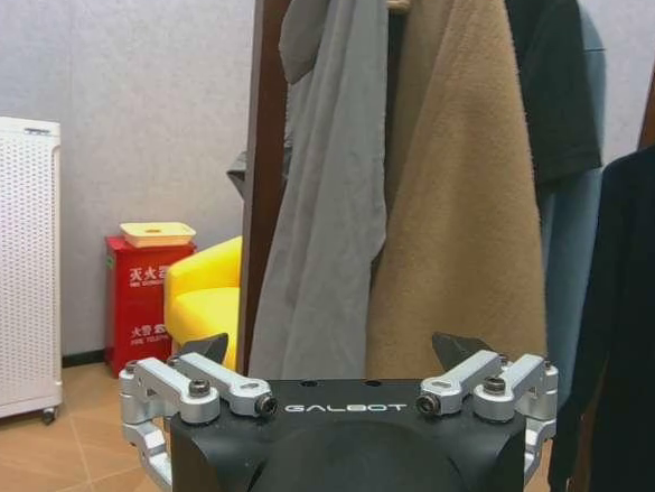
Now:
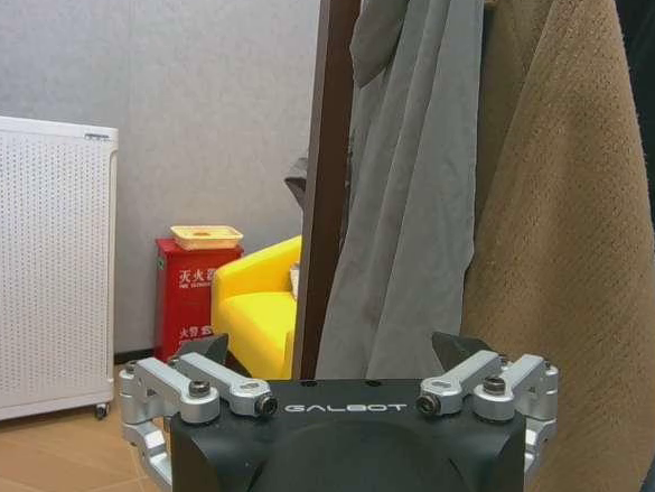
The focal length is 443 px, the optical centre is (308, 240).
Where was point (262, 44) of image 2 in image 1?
[212, 38]
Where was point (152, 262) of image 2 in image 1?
[101, 261]
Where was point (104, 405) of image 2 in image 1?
[52, 409]
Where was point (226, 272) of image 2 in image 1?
[179, 269]
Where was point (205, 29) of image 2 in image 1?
[152, 22]
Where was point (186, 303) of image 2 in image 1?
[138, 301]
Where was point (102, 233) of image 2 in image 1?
[45, 232]
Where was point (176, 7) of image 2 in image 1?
out of view
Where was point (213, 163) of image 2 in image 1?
[163, 158]
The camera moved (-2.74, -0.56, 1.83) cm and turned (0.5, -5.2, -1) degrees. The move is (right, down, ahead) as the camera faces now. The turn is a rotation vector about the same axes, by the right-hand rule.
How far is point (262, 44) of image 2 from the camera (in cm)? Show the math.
Match in image 1: (212, 38)
Lens distortion: small
Corrected for the turn = (212, 38) rotated by (-0.5, 5.2, 1) degrees = (257, 44)
Disparity in x = 257 - 262 = -5 px, too small to triangulate
Estimated depth ≈ 200.8 cm
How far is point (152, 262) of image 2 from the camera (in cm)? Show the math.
Match in image 1: (101, 261)
Lens distortion: small
Corrected for the turn = (101, 261) rotated by (-0.5, 5.2, 1) degrees = (148, 261)
Disparity in x = 148 - 152 = -4 px, too small to triangulate
Estimated depth ≈ 196.4 cm
